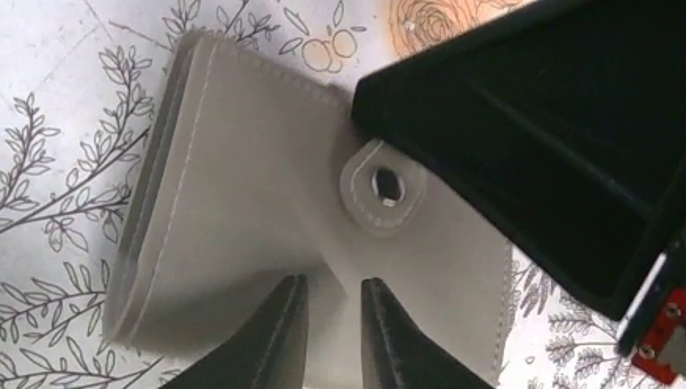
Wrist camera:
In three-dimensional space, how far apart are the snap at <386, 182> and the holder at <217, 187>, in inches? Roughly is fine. 2 inches
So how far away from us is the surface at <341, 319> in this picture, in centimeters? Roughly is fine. 17 centimeters
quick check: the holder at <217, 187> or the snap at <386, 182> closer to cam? the holder
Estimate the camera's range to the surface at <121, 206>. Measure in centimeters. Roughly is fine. 16 centimeters
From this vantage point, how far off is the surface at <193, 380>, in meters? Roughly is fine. 0.09 meters
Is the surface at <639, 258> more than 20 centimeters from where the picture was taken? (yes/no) no
